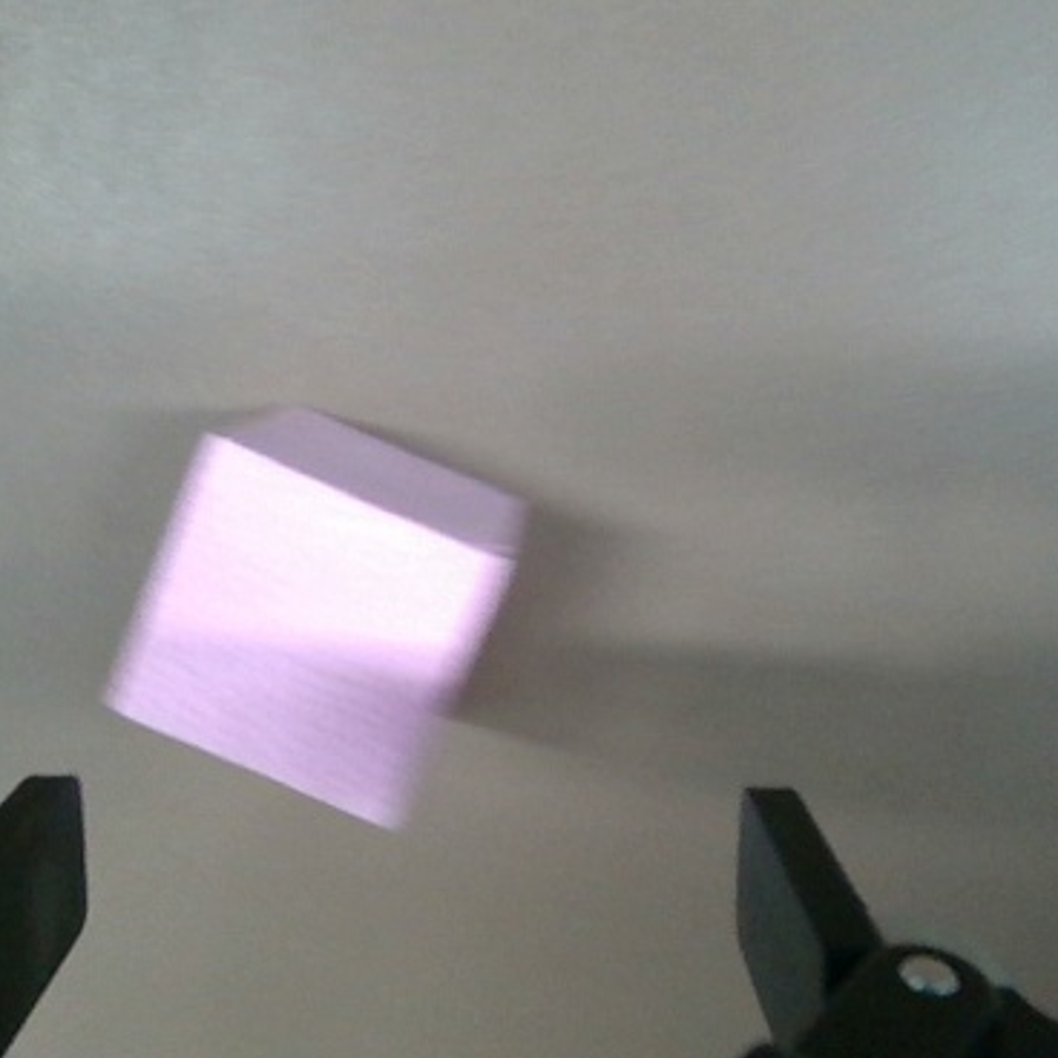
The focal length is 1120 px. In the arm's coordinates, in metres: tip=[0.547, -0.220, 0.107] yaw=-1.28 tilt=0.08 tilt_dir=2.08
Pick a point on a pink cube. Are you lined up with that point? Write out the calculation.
Pink cube: pixel (309, 616)
Going straight down, the gripper lands at: (479, 628)
Offset right in the image ≈ -0.027 m
Offset up in the image ≈ 0.022 m
Image right, in the arm's axes = (cos(yaw), sin(yaw)) = (cos(-1.28), sin(-1.28)) = (0.287, -0.958)
Image up, in the arm's axes = (-sin(yaw), cos(yaw)) = (0.958, 0.287)
Move = offset right * image right + offset up * image up = -0.027 * (0.287, -0.958) + 0.022 * (0.958, 0.287) = (0.013, 0.032) m
Goal = tip + move = (0.547, -0.220) + (0.013, 0.032) = (0.560, -0.188) m
Length of the move = sqrt(0.013^2 + 0.032^2) = 0.035 m
Lined up (within 0.02 m)? 0.035 >= 0.02, so no
